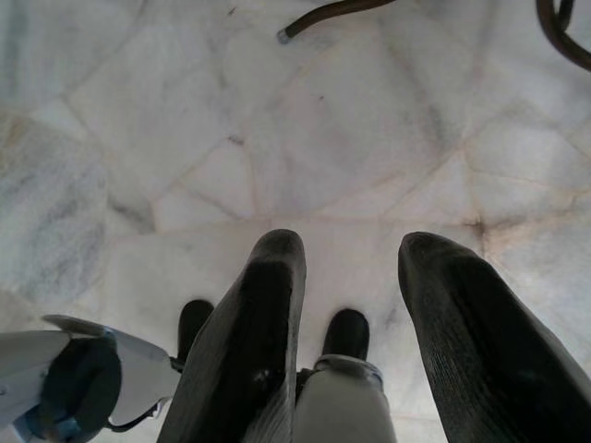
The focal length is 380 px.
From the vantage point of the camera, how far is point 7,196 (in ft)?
2.45

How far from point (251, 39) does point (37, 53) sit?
1.668ft

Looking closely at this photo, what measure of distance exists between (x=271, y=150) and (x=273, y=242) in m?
0.62

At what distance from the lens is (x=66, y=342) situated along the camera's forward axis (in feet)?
0.97

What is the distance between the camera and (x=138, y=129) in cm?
73.7

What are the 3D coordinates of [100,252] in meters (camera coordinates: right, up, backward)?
(-0.374, -0.070, -0.705)

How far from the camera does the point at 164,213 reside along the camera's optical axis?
0.70 metres

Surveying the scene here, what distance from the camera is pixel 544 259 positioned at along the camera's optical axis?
0.62m

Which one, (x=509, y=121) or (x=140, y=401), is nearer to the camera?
(x=140, y=401)

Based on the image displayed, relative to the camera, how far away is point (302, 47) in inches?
28.17

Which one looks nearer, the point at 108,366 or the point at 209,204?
the point at 108,366

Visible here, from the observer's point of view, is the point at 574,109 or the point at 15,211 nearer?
the point at 574,109

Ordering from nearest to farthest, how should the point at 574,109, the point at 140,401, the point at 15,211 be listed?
the point at 140,401
the point at 574,109
the point at 15,211

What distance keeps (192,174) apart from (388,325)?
0.45 m

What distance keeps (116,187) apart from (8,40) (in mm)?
487

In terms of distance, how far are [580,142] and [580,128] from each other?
0.082 ft

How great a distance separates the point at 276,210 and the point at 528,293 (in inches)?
17.78

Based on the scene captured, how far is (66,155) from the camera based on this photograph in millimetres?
748

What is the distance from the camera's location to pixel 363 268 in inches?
25.35

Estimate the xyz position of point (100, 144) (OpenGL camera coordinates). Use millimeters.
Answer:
(-395, 144, -743)

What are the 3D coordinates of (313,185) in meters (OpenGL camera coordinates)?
(0.032, 0.056, -0.675)

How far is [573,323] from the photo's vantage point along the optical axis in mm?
607

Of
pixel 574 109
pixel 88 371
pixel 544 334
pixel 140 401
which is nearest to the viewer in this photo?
pixel 544 334
